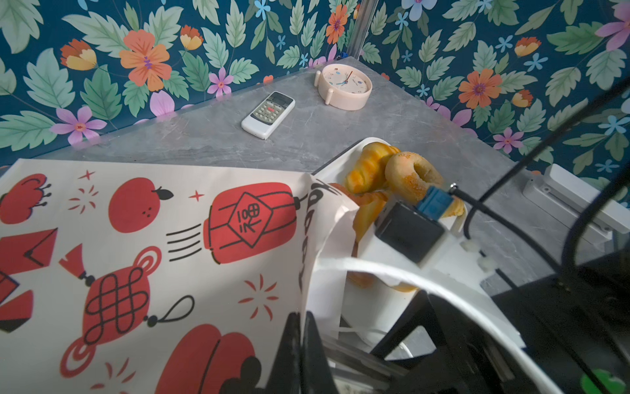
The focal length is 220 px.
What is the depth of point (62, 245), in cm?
21.4
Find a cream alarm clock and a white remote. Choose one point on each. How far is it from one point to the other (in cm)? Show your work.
Cream alarm clock: pixel (344, 86), depth: about 50.6 cm
White remote: pixel (263, 119), depth: about 41.3 cm
Offset across the image: about 19.9 cm
Depth offset = 50.6 - 41.3 = 9.3 cm
Straight-line distance = sqrt(offset across the image^2 + depth offset^2) = sqrt(19.9^2 + 9.3^2) = 22.0 cm
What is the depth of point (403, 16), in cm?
59.4
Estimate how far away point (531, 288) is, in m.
0.14
